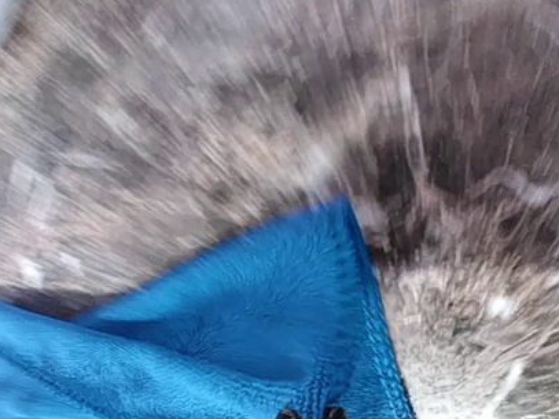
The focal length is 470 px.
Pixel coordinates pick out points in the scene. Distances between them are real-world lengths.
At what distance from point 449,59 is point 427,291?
71mm

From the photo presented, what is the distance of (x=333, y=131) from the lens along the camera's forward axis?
0.14 meters

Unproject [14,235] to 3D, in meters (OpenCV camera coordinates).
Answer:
(-0.128, 0.014, 0.204)

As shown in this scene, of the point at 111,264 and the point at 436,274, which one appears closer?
the point at 436,274

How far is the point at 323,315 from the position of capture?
0.14 metres

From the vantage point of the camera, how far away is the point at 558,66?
11.6 centimetres

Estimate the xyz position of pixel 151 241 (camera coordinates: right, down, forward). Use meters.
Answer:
(-0.048, 0.012, 0.172)

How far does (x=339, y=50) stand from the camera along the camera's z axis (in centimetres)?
14.0

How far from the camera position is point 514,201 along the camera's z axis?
0.413 feet

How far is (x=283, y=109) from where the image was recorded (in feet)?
0.49

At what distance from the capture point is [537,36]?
0.386 ft

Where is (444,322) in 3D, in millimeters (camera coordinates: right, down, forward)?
(51, 35, 137)

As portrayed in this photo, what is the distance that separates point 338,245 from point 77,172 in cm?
11.3

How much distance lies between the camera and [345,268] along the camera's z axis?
0.14m

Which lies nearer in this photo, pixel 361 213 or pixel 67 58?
pixel 361 213

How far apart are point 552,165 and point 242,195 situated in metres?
0.10

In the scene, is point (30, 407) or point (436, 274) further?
point (30, 407)

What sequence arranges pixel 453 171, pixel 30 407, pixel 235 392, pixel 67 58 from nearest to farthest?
pixel 453 171, pixel 235 392, pixel 67 58, pixel 30 407

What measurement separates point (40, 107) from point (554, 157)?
0.20 m

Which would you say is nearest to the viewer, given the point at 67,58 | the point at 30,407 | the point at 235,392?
the point at 235,392

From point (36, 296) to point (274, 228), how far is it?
0.13m

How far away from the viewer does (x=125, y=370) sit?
16.9 cm

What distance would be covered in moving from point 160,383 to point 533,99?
158 mm
